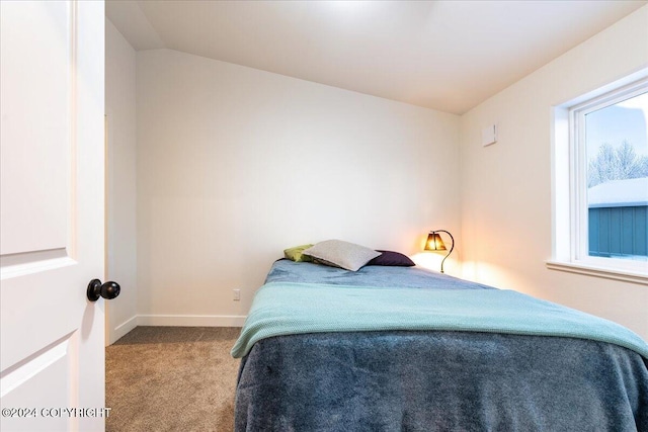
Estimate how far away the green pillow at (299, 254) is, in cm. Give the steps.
Endpoints: (284, 256), (312, 245)
True size ≈ 28.4 cm
Apparent size = sqrt((312 - 284)^2 + (256 - 245)^2) = 30 px
Focal length ≈ 280 px
Depth = focal length * true size / apparent size = 280 * 28.4 / 30 = 265.1 cm
